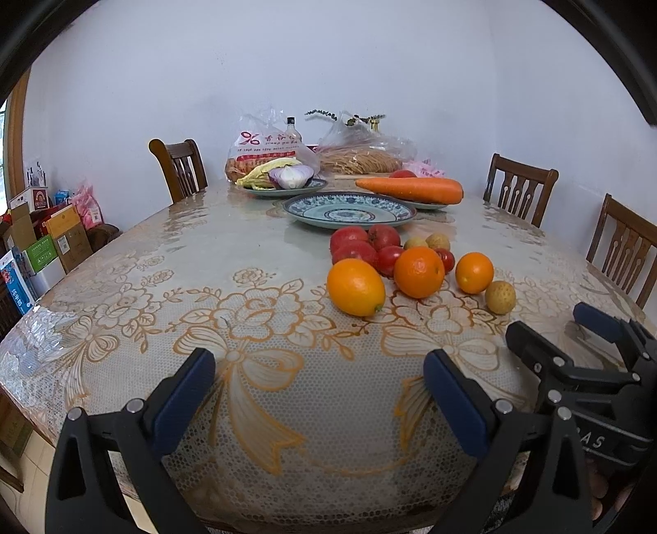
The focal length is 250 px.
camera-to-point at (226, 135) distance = 110.4 centimeters
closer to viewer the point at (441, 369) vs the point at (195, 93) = the point at (441, 369)
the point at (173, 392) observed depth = 7.2 centimeters
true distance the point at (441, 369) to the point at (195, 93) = 153.1 centimeters
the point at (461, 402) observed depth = 6.8 centimeters
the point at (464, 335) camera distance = 13.3 centimeters
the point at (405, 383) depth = 10.8 centimeters
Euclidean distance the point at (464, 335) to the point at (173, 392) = 15.4 centimeters
